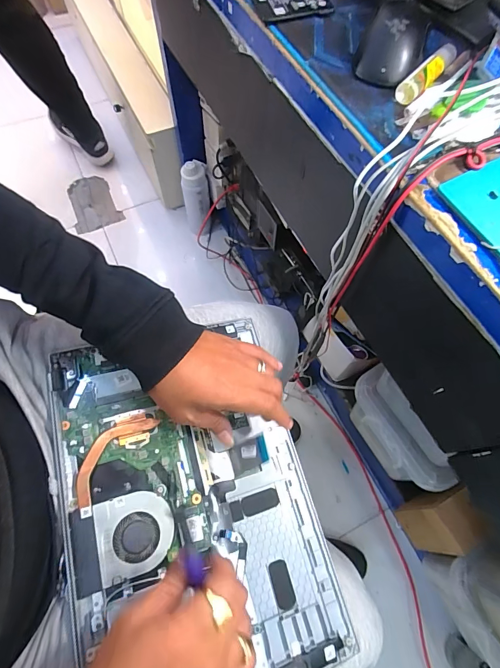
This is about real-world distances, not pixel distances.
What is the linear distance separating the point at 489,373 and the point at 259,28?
0.462 metres

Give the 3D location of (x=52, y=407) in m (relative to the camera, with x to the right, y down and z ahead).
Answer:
(-0.204, 0.076, 0.377)

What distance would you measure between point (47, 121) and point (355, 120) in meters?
1.415

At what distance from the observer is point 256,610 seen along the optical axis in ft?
1.142

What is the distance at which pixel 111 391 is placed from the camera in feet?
1.304

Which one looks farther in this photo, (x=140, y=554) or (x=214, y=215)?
(x=214, y=215)

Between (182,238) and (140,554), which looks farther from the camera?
(182,238)

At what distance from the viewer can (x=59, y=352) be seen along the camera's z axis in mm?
398

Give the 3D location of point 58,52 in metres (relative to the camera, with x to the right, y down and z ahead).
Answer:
(-0.536, -0.787, 1.002)

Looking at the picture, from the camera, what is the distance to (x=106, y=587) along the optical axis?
0.327 metres

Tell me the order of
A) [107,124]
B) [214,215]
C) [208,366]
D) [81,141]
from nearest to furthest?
[208,366], [214,215], [81,141], [107,124]

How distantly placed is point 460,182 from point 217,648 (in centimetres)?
39.9

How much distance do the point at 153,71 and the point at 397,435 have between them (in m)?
1.312

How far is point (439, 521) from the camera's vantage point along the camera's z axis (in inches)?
25.34

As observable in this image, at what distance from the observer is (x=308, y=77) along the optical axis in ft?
1.244

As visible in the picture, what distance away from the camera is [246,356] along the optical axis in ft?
1.183

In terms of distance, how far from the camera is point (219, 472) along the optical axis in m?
0.390

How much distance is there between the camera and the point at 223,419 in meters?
0.365

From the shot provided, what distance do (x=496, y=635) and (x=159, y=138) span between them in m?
1.334

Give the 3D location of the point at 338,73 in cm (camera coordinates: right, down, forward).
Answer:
(9.4, -27.6, 37.6)

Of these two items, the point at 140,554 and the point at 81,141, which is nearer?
the point at 140,554

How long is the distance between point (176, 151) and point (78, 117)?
410 mm

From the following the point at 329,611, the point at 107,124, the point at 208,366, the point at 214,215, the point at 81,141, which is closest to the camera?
the point at 208,366
